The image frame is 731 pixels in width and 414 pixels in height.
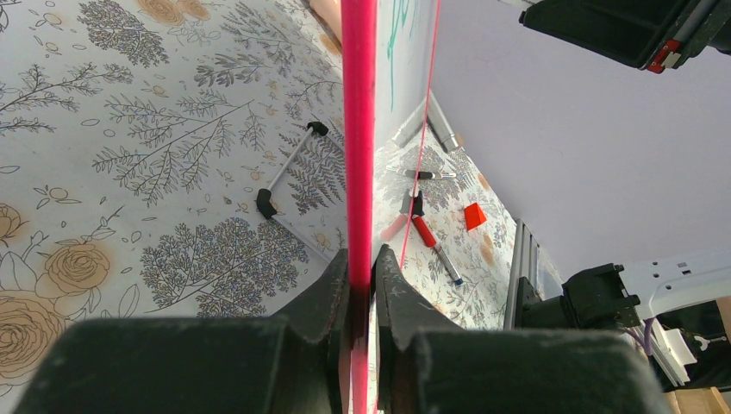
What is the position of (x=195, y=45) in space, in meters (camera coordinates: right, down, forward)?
(-0.157, -0.151, 0.335)

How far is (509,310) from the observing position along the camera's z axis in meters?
0.557

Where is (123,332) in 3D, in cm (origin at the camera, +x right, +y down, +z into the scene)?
(-2.3, 1.2, 3.5)

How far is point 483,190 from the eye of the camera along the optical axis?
739 mm

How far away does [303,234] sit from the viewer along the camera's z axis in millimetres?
323

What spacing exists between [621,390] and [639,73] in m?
0.807

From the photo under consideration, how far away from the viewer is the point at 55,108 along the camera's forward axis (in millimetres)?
222

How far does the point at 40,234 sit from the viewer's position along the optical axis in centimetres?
18.8

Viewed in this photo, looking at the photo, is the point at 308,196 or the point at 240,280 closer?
the point at 240,280

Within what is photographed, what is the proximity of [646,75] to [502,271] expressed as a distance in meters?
0.428

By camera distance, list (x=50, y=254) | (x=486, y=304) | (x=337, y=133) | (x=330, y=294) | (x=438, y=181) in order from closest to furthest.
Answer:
(x=330, y=294) → (x=50, y=254) → (x=337, y=133) → (x=486, y=304) → (x=438, y=181)

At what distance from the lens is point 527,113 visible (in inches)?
29.00

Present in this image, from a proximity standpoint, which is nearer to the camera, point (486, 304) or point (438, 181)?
point (486, 304)

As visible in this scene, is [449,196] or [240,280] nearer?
[240,280]

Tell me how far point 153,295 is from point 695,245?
0.927 m

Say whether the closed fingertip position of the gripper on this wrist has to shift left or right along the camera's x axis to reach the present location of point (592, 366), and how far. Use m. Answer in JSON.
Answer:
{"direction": "right", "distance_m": 0.022}

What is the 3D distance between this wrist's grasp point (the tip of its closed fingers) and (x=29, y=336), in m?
0.158

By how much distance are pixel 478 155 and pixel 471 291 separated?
396 mm

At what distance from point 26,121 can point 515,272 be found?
2.135 feet

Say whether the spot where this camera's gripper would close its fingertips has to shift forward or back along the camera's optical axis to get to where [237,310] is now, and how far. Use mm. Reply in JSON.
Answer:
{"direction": "forward", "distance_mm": 97}

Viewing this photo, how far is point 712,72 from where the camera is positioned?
0.606 meters

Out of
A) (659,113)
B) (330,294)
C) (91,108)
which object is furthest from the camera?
(659,113)

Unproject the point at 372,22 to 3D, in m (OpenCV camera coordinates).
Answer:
(0.001, -0.033, 0.064)

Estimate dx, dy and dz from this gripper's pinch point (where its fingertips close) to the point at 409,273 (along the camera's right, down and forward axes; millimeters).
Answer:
(49, 51, 265)

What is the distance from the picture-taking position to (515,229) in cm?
77.6

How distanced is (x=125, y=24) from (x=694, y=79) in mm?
816

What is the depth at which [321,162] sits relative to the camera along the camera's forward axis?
15.42 inches
